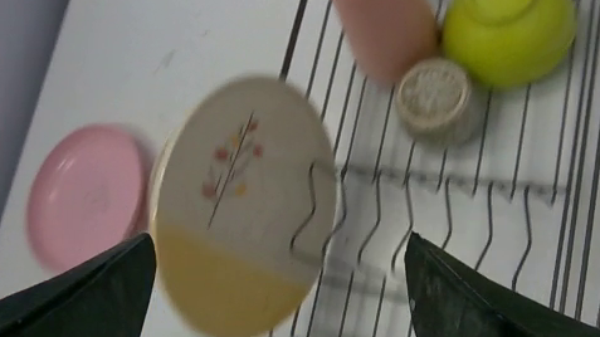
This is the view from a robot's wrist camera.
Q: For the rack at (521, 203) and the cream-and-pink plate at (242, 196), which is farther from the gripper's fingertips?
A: the rack
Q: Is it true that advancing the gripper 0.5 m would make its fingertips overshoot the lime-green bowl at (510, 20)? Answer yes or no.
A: yes
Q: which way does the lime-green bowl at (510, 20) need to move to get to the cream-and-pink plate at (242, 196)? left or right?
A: left
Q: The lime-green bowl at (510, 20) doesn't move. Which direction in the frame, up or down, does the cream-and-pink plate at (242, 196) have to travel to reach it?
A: up
